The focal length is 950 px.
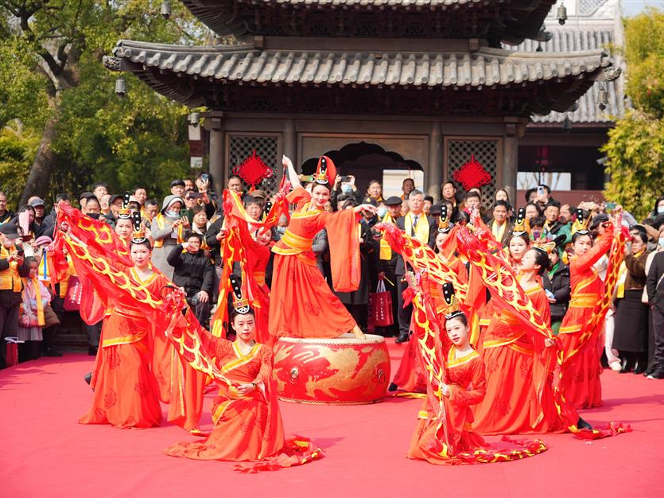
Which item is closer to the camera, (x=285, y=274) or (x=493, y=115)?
(x=285, y=274)

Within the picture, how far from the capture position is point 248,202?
10.0 meters

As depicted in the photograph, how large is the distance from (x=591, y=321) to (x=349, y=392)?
85.8 inches

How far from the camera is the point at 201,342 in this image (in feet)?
21.3

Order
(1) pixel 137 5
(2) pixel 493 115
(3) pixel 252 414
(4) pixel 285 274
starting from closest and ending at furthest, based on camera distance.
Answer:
(3) pixel 252 414 → (4) pixel 285 274 → (2) pixel 493 115 → (1) pixel 137 5

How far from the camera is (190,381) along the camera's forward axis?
6.97 m

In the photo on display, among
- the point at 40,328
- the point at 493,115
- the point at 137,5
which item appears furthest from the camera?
the point at 137,5

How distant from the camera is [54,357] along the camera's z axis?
36.6 feet

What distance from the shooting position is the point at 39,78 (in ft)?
58.7

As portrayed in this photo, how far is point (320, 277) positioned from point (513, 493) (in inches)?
158

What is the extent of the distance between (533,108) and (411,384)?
5.97 metres

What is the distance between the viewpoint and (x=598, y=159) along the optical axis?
22.0m

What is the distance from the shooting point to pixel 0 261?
33.4 ft

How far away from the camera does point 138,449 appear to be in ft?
21.2

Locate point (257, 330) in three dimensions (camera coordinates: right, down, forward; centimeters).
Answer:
(-70, 76, 896)

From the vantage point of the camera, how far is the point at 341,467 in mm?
5973

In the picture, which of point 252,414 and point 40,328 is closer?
point 252,414

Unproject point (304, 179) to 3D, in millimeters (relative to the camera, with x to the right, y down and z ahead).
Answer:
(-380, -950, 13032)

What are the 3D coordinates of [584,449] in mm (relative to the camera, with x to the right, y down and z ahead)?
(1750, 1390, 6600)

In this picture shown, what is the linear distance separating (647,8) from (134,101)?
1346 centimetres

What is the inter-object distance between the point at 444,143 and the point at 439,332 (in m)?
7.22

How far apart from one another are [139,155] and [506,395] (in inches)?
559

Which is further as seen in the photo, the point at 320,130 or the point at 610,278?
the point at 320,130
